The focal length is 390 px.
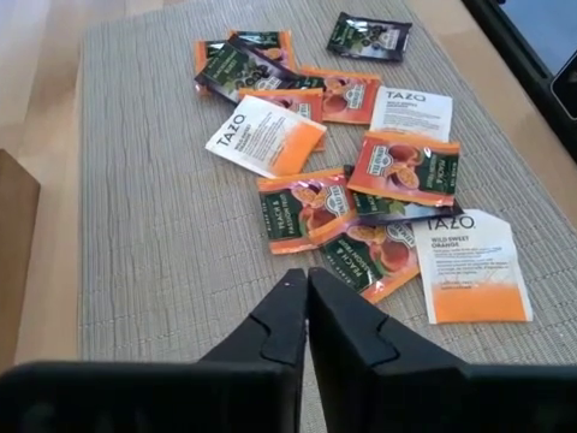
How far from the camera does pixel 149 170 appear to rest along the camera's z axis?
32.0cm

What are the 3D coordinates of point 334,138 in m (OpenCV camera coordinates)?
(0.038, -0.064, 0.324)

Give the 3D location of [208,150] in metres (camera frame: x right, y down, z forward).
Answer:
(-0.068, -0.055, 0.327)

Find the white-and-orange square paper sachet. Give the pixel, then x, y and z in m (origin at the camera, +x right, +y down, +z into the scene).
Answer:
(266, 136), at (-0.019, -0.067, 0.324)

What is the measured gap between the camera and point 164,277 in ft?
0.887

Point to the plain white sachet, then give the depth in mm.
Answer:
[414, 113], 327 mm

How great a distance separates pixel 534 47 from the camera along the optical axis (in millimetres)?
362

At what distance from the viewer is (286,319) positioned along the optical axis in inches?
2.88

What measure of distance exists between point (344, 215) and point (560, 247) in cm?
14.5

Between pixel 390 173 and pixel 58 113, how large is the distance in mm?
309

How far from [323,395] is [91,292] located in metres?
0.233

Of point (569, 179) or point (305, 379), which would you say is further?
point (569, 179)

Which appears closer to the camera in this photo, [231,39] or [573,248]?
[573,248]

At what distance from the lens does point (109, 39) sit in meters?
0.412

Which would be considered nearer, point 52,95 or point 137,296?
point 137,296

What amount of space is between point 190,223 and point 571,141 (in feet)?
0.986

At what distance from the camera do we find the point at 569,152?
12.23 inches

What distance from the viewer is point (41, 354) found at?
246mm

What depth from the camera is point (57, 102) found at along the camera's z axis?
367mm
